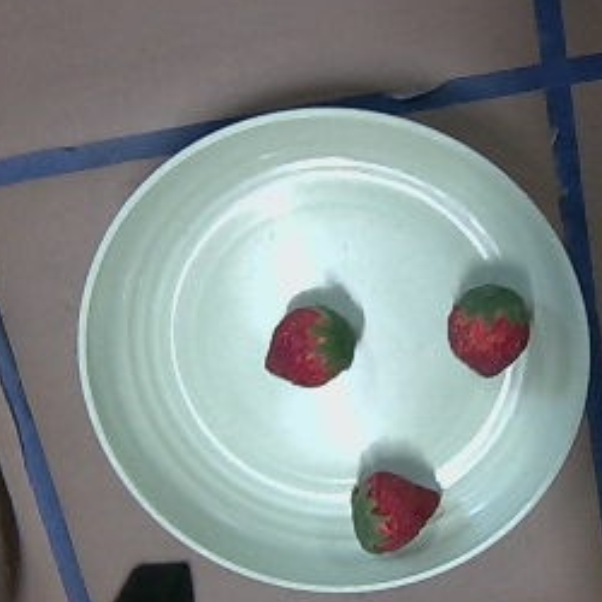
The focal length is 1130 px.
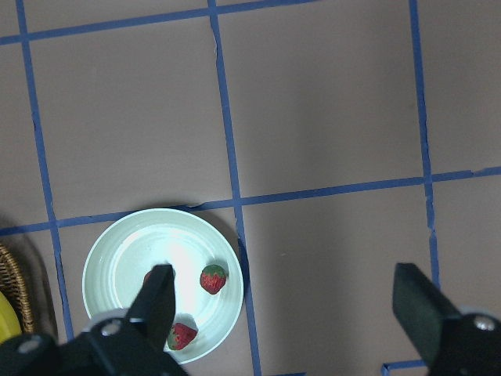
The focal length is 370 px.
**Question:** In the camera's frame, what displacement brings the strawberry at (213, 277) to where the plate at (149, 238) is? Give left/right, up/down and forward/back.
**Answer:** Left 83 millimetres / up 44 millimetres / forward 22 millimetres

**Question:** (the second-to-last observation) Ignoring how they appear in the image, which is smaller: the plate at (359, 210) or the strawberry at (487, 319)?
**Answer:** The strawberry

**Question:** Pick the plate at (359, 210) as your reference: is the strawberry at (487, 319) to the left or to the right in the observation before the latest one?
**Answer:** Right

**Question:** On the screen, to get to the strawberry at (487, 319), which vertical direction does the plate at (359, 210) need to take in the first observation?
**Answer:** Down

